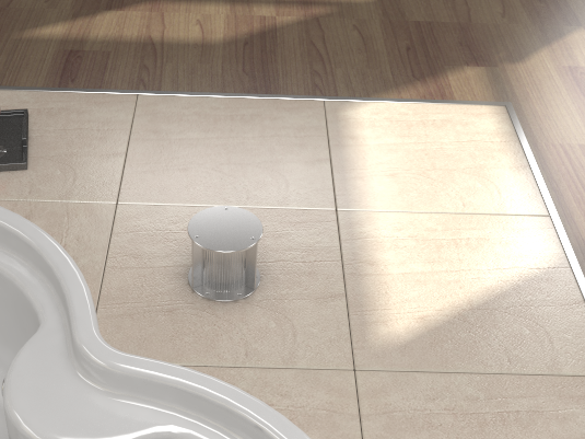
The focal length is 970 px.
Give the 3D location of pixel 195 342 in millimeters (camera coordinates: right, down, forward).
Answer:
(-186, 234, 1851)

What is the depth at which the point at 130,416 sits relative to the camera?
1757 mm

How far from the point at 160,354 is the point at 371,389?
0.40 m

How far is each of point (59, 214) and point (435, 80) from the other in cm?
116

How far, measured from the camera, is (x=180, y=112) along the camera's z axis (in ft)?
8.26

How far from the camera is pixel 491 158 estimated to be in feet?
7.97

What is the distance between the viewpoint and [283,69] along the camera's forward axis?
274cm

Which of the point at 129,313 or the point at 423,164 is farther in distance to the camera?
the point at 423,164

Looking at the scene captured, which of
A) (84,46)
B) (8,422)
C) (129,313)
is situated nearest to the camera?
(8,422)

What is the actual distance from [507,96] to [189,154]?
0.92 m

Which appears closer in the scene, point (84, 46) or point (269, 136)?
point (269, 136)

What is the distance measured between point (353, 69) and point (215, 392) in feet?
4.27

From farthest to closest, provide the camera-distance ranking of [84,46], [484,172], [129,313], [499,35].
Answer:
[499,35] > [84,46] > [484,172] > [129,313]

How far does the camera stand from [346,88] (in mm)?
2669

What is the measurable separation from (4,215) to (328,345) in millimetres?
775

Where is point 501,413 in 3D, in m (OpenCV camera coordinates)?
(0.37, 0.35, 1.76)

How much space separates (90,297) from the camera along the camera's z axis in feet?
6.26

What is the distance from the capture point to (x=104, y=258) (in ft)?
6.65

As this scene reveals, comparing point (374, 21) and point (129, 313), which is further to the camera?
point (374, 21)

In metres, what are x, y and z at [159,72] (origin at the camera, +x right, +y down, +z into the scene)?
(-0.37, -0.41, 2.68)

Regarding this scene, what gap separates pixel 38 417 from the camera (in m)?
1.74

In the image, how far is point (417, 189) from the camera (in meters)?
2.30

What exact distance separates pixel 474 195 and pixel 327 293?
516mm
